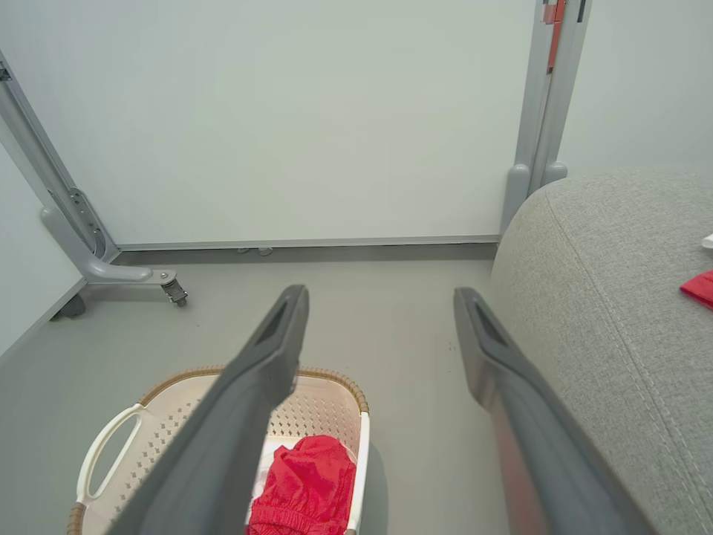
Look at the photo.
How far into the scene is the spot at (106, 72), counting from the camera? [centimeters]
From the viewpoint of this photo, the spot at (106, 72) is 66.2 centimeters away.

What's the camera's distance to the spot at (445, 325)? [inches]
From where the picture was taken, the spot at (445, 325) is about 27.2 inches away.

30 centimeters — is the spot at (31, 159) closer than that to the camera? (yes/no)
no

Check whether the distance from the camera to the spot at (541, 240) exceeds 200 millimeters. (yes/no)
yes

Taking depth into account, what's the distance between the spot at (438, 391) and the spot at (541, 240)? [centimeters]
Straight-line distance, the spot at (438, 391) to the spot at (541, 240): 31.8 centimeters.

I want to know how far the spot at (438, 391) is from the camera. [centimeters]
Seen from the camera, the spot at (438, 391) lies at a depth of 58.3 centimeters.

